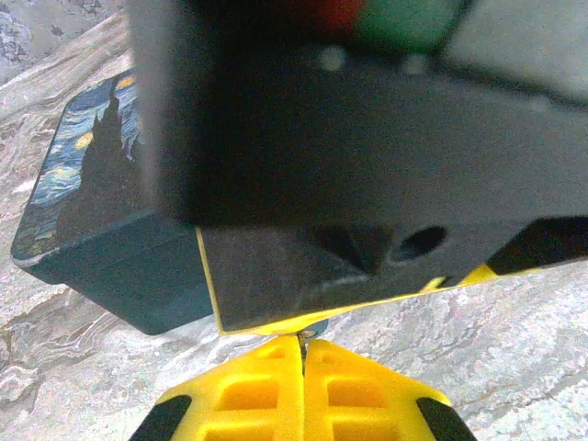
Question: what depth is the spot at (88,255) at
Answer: ~5.0 in

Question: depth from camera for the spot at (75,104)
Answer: ~7.5 in

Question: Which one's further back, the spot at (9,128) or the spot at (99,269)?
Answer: the spot at (9,128)

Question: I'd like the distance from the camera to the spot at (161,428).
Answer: ~2.1 in

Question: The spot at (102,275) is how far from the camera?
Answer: ~5.4 in

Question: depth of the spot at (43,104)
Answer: ~15.3 in

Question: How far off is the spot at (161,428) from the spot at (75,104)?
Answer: ~7.6 in

